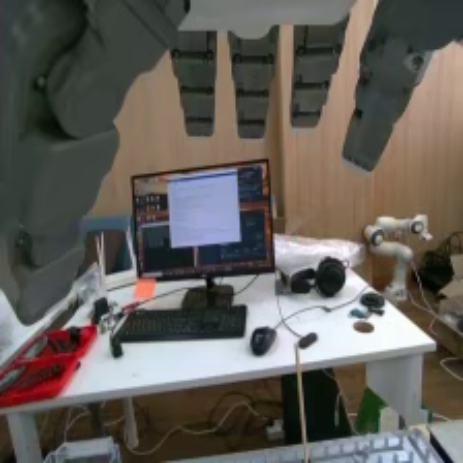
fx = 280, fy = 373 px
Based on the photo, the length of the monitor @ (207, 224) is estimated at 50.9 centimeters.
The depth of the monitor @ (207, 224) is 105.4 centimeters.
